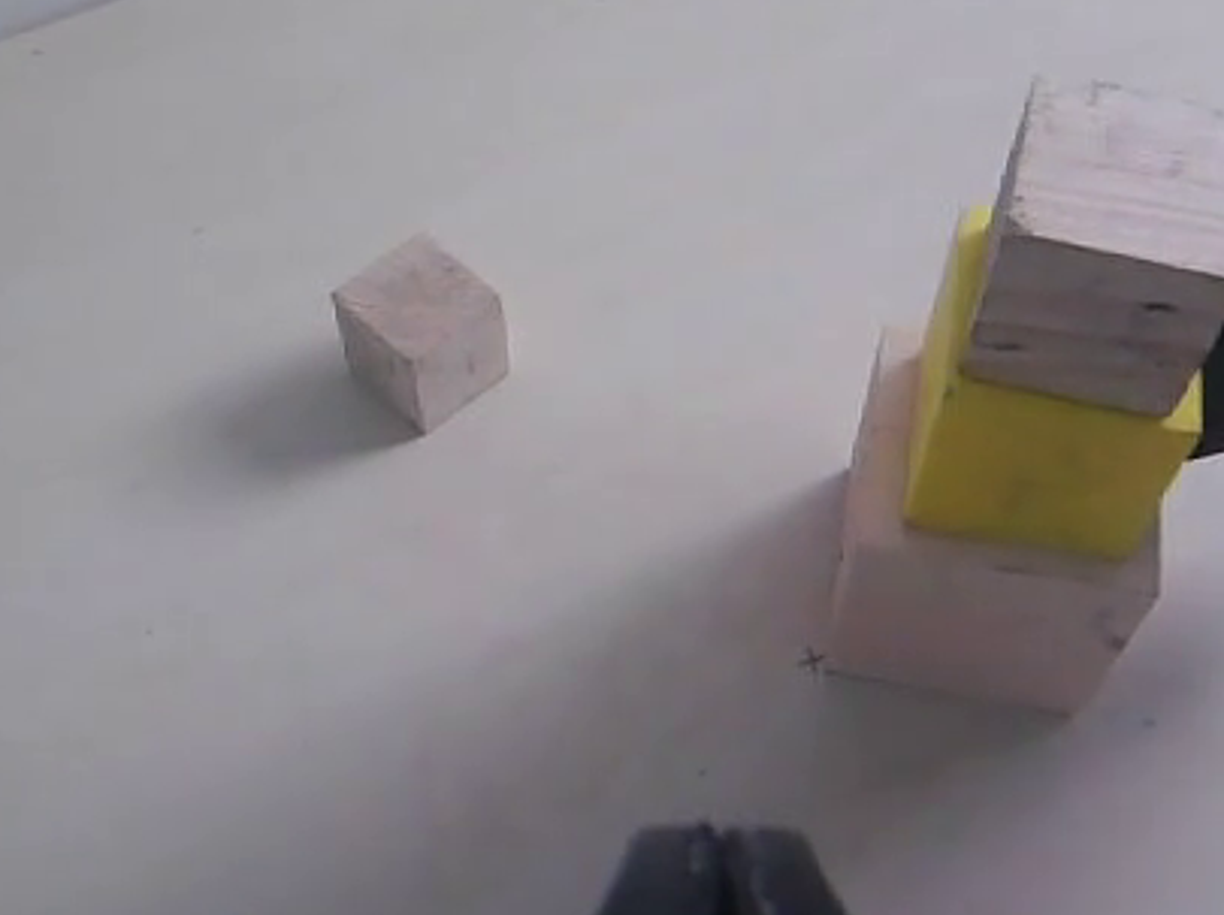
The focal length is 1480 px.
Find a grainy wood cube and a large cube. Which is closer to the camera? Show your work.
Grainy wood cube: pixel (424, 330), depth: about 46.8 cm
Large cube: pixel (968, 617), depth: about 41.7 cm
Depths: 41.7 < 46.8
Closer: large cube
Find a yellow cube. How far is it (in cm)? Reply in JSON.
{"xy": [1020, 466], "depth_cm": 36.7}
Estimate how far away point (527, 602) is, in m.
0.468
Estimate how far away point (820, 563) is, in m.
0.483
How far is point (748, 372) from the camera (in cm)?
51.9
